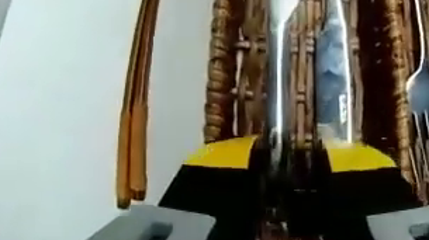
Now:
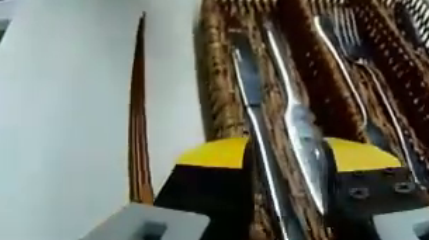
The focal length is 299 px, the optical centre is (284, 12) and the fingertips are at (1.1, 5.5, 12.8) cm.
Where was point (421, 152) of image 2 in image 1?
out of view
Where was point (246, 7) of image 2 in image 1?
out of view
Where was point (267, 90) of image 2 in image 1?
out of view
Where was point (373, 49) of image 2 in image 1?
out of view
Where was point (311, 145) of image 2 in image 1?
[338, 87]
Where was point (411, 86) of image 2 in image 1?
out of view
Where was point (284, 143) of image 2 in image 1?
[307, 72]
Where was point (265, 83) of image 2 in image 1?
out of view
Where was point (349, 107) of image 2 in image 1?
[393, 53]
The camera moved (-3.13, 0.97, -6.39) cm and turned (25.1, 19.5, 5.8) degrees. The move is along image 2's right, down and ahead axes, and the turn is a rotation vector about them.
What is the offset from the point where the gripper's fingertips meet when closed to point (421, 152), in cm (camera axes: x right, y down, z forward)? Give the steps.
In image 1: out of view, so can't triangulate
Depth by eye ≈ 20.6 cm
Right of the camera ≈ 11.2 cm
Down from the camera ≈ 11.5 cm
Offset = (right, down, depth) - fingertips = (11.2, 11.5, 20.6) - (1.1, 5.5, 12.8) = (10.1, 6.0, 7.8) cm
Would the fingertips close on that exact spot? no
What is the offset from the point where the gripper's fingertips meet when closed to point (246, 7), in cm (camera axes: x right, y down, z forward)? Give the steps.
In image 1: out of view, so can't triangulate
Depth by eye ≈ 30.1 cm
Right of the camera = (x - centre x) × depth / focal length = (246 - 284) × 30.1 / 299 = -3.8 cm
Down from the camera = (y - centre y) × depth / focal length = (7 - 12) × 30.1 / 299 = -0.5 cm
Offset = (right, down, depth) - fingertips = (-3.8, -0.5, 30.1) - (1.1, 5.5, 12.8) = (-4.9, -6.0, 17.3) cm
Would the fingertips close on that exact spot? no
